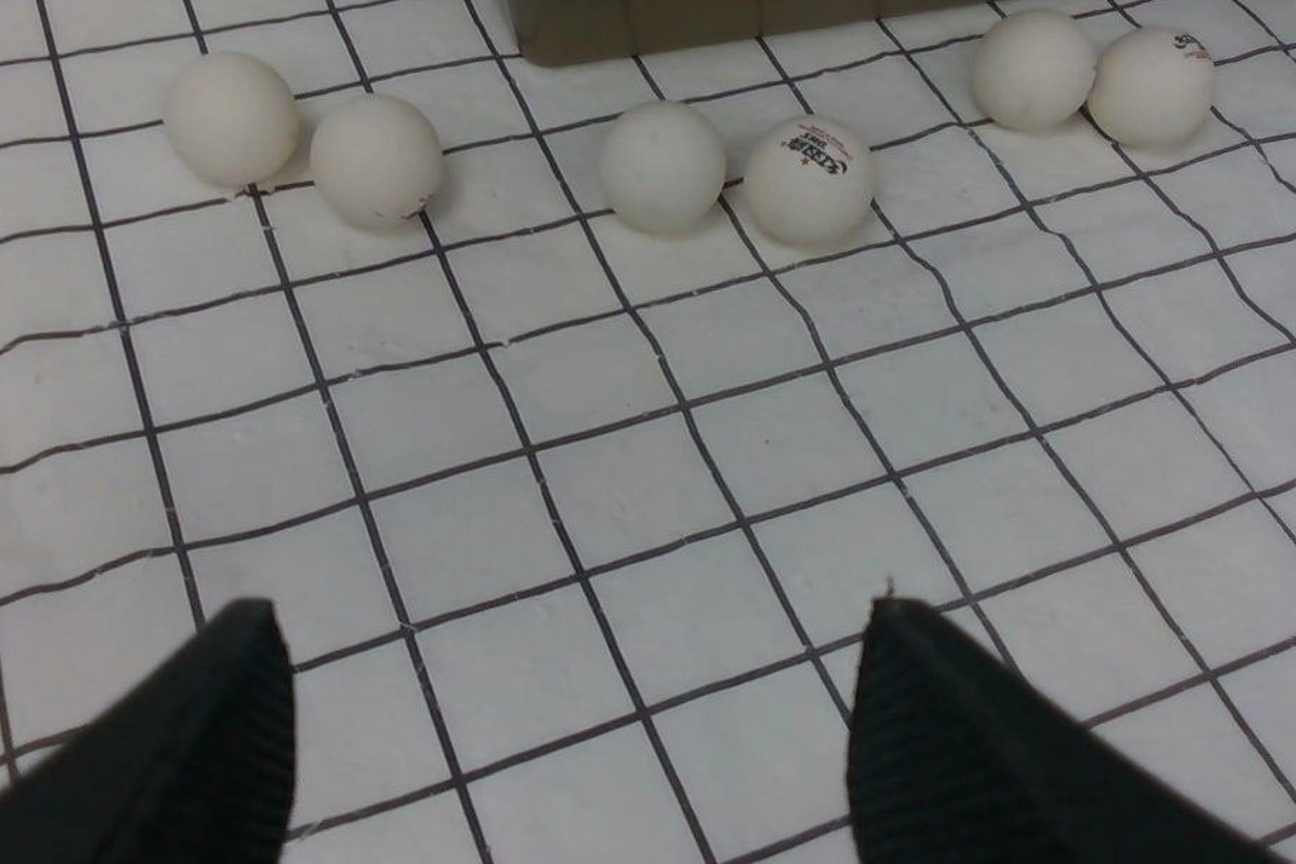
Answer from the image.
Can the hand, opened 10cm, get around the plain ball at 230,106? Answer: yes
how far away is the plain ball at 230,106 from the camera in this shot
Answer in centimeters. Answer: 39.2cm
